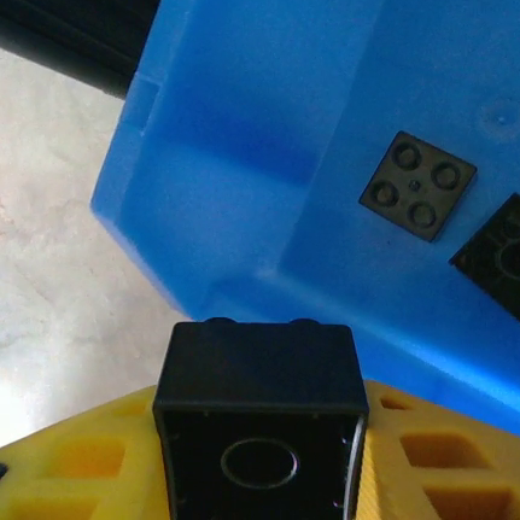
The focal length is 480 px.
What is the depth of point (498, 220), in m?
0.160
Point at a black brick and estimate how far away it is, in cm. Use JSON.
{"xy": [418, 186], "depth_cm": 17.5}
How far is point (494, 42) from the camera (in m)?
0.183
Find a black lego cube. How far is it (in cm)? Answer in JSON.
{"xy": [258, 425], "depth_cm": 6.9}
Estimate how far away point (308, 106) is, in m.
0.182
